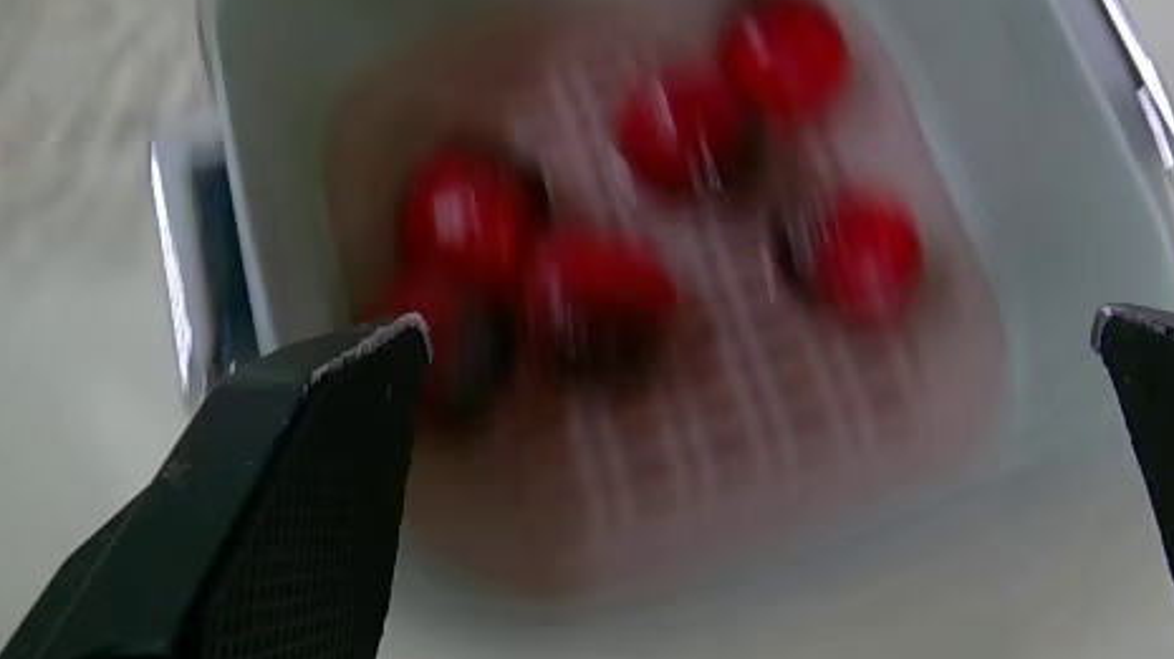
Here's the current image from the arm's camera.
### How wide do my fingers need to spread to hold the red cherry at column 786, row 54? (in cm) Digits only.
2.8

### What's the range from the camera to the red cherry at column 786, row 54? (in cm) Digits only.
20.3

